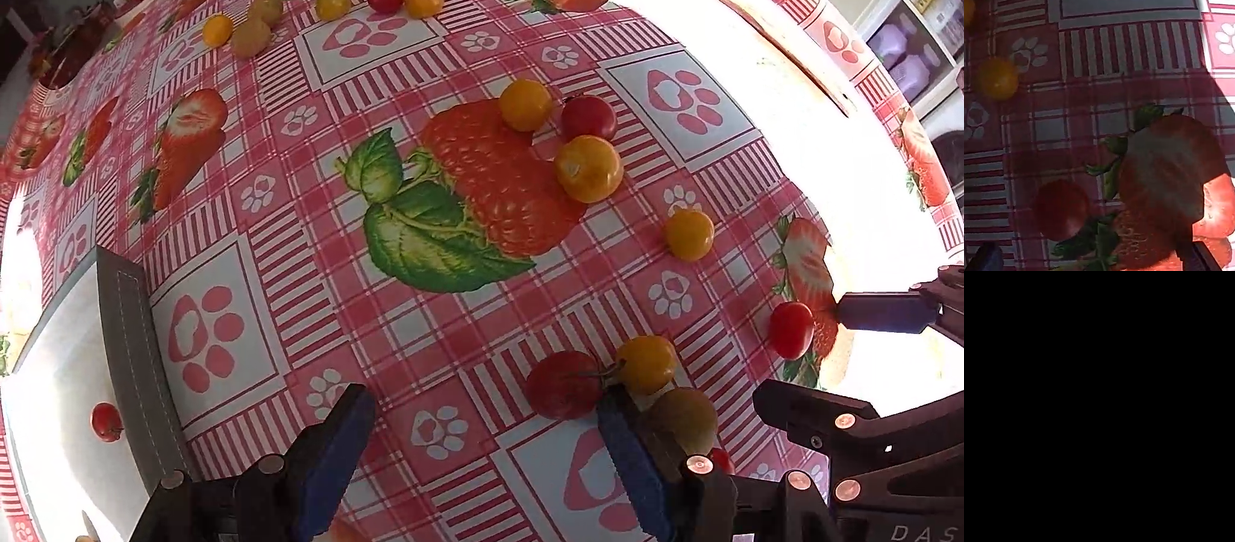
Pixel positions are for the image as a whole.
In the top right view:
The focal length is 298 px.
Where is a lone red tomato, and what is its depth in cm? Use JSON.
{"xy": [1060, 210], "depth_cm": 11.2}
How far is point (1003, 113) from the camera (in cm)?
12.6
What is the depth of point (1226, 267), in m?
0.122
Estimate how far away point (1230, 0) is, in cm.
11.8
